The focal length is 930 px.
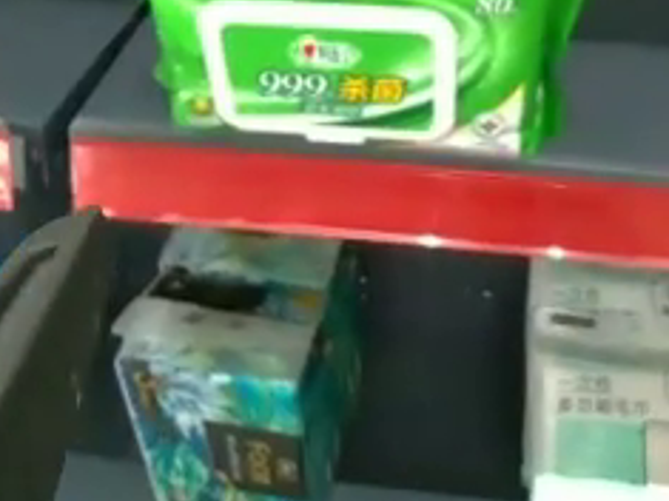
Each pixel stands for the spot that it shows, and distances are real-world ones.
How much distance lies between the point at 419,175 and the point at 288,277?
0.859 ft

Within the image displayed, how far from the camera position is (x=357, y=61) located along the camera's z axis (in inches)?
16.58

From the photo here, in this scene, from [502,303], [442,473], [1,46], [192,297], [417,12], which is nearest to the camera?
[417,12]

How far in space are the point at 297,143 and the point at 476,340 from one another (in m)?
0.482

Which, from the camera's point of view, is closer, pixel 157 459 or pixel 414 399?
pixel 157 459

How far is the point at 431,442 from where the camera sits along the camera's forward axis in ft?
2.642

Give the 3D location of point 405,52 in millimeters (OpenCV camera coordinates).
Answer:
(32, -86, 414)

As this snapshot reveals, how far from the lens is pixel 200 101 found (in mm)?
461

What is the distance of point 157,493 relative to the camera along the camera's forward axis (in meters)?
0.729

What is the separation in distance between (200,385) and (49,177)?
20.0 centimetres

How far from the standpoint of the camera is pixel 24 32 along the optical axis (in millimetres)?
551

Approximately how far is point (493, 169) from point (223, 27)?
14.2 centimetres

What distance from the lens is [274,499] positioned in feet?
2.299

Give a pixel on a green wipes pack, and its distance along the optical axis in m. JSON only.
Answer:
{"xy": [348, 24], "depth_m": 0.410}

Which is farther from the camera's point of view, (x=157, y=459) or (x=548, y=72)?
(x=157, y=459)

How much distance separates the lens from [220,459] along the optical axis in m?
0.682

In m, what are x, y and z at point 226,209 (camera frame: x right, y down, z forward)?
(-0.053, -0.020, 0.477)

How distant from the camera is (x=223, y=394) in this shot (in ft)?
2.089
